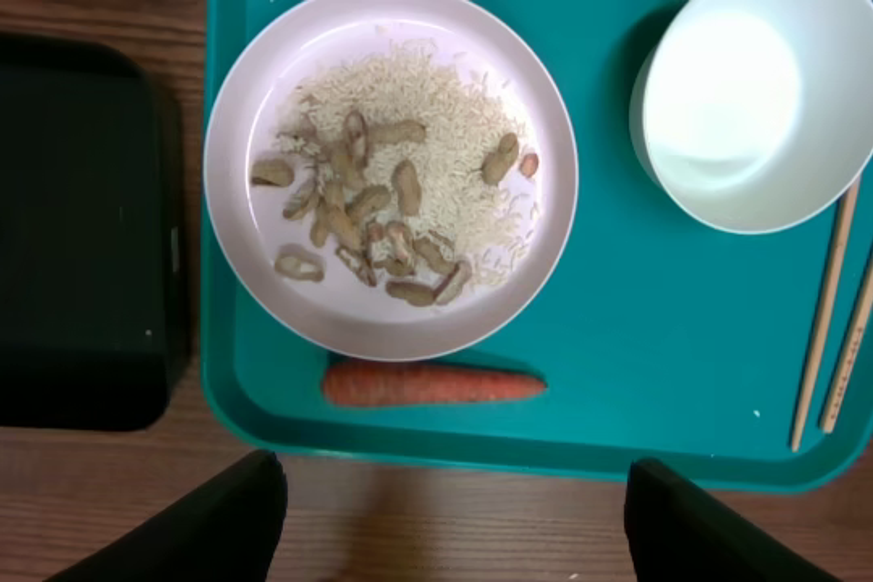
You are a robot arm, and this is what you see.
Shifting the gripper to the camera's right: is that moving closer to the orange carrot near 364,385? Answer: No.
In the camera image, with column numbers increasing rightward, does the orange carrot near 364,385 have a larger or smaller column number than the gripper? Answer: Smaller.
Cropping away the half of the image without the white bowl near 763,91, which half would be kept, left or right? Answer: Right.
